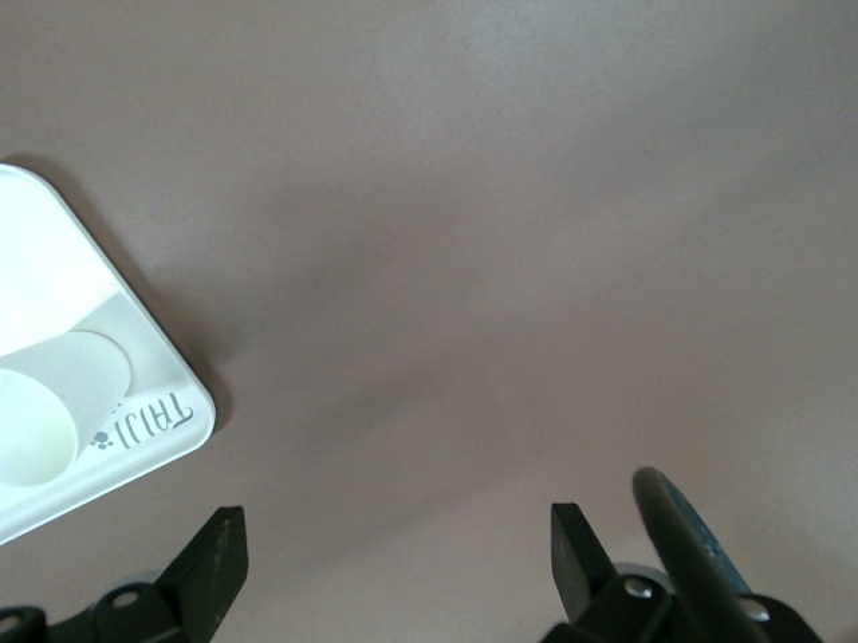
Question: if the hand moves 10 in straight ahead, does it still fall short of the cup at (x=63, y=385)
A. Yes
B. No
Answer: B

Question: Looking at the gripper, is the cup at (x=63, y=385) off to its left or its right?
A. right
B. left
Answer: B

